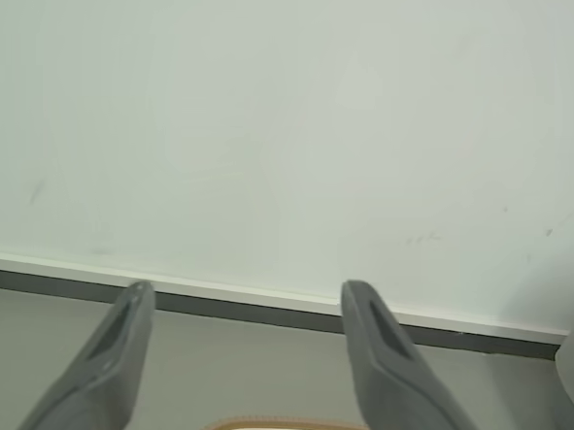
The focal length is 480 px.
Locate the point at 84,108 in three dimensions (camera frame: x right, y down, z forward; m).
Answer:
(-0.263, -0.139, 0.612)

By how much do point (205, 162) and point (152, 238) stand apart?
0.148 meters

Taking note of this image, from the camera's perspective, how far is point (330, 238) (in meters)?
0.726

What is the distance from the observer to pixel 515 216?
733 millimetres

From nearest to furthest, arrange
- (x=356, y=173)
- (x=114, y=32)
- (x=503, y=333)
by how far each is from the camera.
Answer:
(x=114, y=32) → (x=356, y=173) → (x=503, y=333)

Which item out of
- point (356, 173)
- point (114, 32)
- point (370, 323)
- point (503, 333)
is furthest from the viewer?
point (503, 333)

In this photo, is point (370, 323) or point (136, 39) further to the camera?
point (136, 39)

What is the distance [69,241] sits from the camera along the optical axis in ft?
2.288

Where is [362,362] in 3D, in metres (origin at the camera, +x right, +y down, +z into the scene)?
(0.016, 0.031, 0.098)

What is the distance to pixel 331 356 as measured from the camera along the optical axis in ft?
2.509

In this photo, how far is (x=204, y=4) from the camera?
572 mm

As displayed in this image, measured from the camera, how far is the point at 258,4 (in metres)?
0.578

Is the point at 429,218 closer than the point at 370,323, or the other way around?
the point at 370,323

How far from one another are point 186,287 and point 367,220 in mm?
299

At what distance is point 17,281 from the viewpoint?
71.5 centimetres

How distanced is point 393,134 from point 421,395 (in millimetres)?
603

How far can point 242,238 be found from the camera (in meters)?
0.715

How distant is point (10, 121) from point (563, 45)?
0.707 m

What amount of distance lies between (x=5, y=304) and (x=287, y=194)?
478 millimetres

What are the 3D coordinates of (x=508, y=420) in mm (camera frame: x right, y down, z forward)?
(347, 322, 726)

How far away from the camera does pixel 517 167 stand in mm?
697

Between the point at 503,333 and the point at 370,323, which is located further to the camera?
the point at 503,333

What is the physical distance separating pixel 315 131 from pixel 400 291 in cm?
30.9
